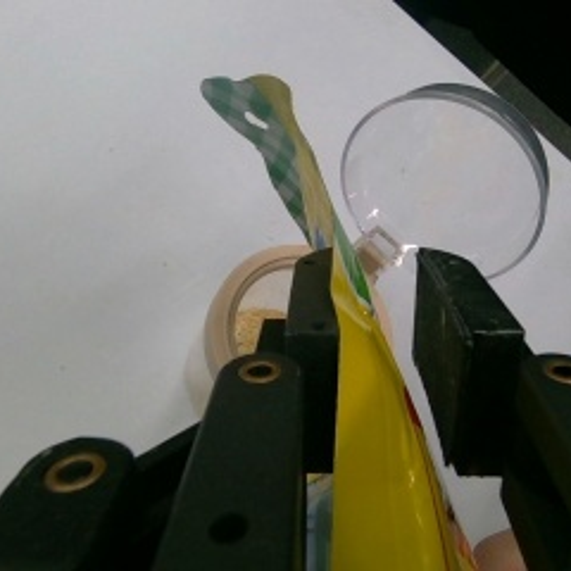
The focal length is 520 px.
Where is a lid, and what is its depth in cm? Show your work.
Location: (448, 174)
Edge pixels: (341, 180), (548, 180)
Apparent size = 548 - 341 = 207 px
Actual size ≈ 7.8 cm
Depth = focal length * actual size / apparent size = 520 * 7.8 / 207 = 19.6 cm
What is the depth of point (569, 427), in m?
0.063
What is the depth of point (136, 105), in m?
0.327
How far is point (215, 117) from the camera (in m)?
0.345
